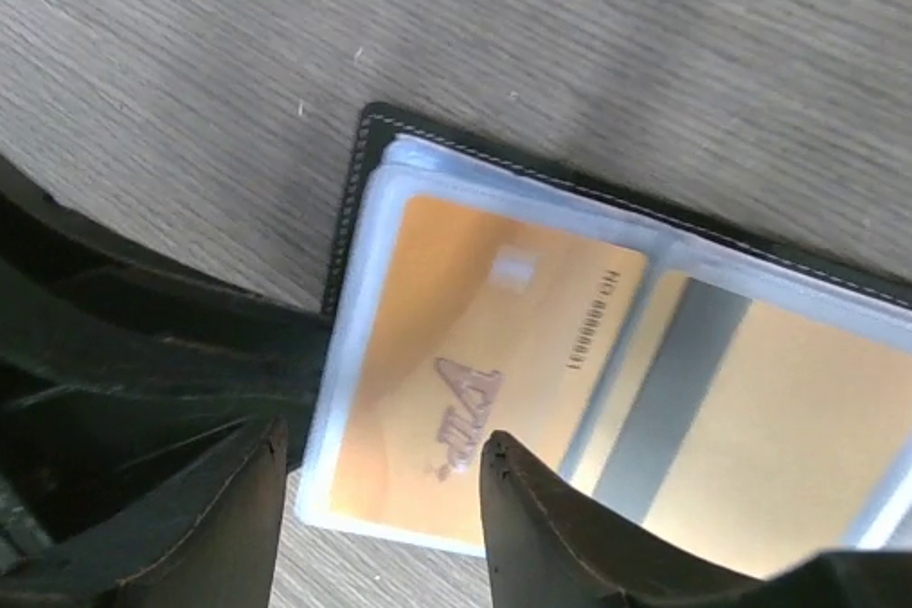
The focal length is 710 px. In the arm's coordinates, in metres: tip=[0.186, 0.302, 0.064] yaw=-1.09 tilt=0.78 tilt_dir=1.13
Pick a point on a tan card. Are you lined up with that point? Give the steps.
Tan card: pixel (500, 315)
Where the gripper would land if lowered vertically: (427, 410)
Offset right in the image: about 0.015 m
Offset up in the image: about 0.025 m
Image right, in the arm's axes = (cos(yaw), sin(yaw)) = (cos(-1.09), sin(-1.09)) = (0.462, -0.887)
Image up, in the arm's axes = (-sin(yaw), cos(yaw)) = (0.887, 0.462)
Move = offset right * image right + offset up * image up = 0.015 * (0.462, -0.887) + 0.025 * (0.887, 0.462) = (0.029, -0.002) m
New position = tip + move = (0.186, 0.302) + (0.029, -0.002) = (0.215, 0.300) m
Distance to move = sqrt(0.029^2 + (-0.002)^2) = 0.029 m
Lined up (within 0.02 m)? 0.029 >= 0.02, so no
